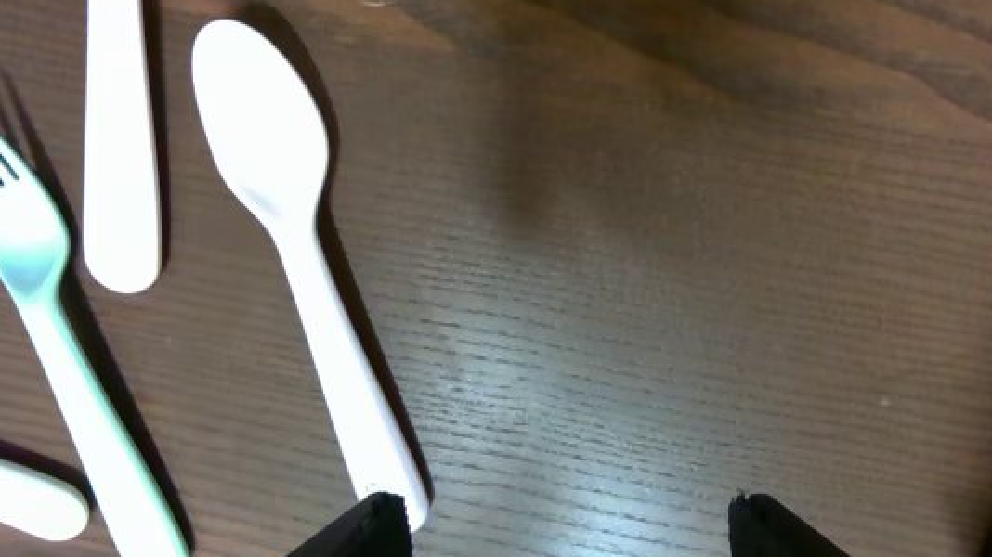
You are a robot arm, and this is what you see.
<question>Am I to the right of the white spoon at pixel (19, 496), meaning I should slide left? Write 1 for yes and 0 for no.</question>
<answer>1</answer>
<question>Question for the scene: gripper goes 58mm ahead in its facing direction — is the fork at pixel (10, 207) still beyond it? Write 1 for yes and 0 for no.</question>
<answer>1</answer>
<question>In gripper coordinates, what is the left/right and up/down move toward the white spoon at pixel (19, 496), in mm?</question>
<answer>Left 181mm, down 71mm</answer>
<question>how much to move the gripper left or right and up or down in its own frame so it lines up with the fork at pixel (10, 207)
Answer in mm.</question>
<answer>Left 162mm, up 23mm</answer>
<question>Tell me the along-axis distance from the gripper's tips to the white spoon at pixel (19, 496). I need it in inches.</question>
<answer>3in</answer>
